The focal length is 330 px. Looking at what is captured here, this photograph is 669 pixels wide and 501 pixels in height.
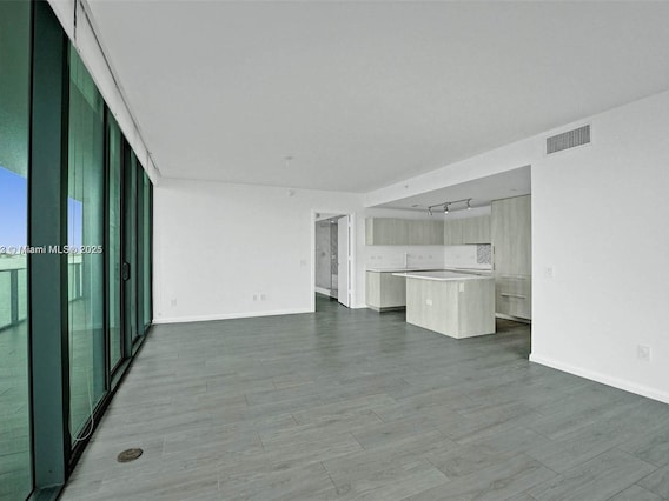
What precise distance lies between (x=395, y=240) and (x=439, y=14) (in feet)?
19.0

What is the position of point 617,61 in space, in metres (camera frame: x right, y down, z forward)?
(2.03, -1.36, 2.37)

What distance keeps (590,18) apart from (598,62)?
62 cm

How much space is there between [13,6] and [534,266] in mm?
4712

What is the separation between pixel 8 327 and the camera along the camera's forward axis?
4.64 feet

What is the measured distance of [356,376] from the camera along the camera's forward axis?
336 cm

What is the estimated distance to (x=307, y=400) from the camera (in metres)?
2.82

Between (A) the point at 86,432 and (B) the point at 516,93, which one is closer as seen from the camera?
(A) the point at 86,432

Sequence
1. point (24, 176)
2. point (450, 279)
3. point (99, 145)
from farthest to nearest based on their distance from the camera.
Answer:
point (450, 279)
point (99, 145)
point (24, 176)

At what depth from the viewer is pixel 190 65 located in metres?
2.35

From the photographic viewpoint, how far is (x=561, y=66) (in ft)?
7.95

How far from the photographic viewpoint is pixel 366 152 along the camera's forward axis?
14.7ft

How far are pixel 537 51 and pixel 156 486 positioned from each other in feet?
11.7

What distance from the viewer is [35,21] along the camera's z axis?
1.58 meters

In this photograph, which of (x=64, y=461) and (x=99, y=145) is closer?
(x=64, y=461)

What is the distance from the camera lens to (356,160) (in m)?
4.84

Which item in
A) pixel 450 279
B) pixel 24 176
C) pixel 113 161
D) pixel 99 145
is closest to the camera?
pixel 24 176

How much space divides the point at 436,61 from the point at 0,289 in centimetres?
281

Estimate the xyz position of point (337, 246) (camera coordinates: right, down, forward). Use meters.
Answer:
(0.08, -0.12, 9.14)

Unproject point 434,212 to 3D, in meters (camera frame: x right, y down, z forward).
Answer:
(2.49, -0.96, 8.20)

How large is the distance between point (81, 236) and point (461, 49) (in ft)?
9.37

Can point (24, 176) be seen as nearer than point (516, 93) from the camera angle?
Yes

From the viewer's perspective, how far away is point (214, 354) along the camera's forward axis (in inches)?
160
